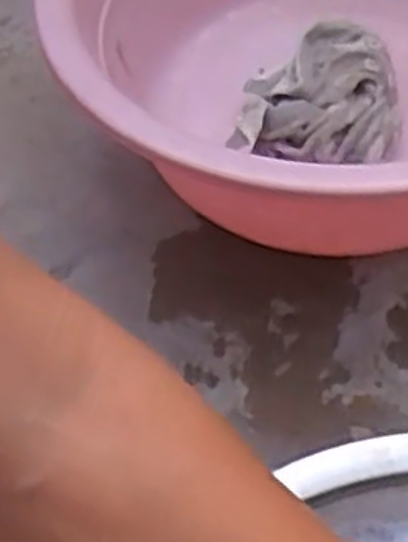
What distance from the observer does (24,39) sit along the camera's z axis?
0.84m

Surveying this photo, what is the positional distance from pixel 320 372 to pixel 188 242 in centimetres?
14.8

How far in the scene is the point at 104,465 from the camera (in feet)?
0.96

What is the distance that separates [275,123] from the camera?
694 mm

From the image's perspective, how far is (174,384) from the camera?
30.9cm

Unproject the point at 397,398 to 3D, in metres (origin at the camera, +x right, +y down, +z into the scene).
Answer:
(0.132, 0.086, 0.626)

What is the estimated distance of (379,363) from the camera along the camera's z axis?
0.64 meters

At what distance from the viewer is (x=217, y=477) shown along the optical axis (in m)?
0.30

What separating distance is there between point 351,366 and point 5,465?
39.1 centimetres

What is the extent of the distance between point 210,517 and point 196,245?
42.0cm

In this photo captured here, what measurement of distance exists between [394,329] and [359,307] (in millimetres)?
30

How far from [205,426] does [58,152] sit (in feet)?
1.60

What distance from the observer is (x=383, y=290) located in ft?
2.20

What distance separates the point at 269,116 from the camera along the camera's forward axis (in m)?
0.69

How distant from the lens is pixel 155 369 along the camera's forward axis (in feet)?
1.02

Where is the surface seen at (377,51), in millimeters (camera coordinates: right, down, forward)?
(142, -179, 722)

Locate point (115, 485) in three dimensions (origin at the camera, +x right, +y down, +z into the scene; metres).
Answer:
(-0.027, 0.065, 0.294)
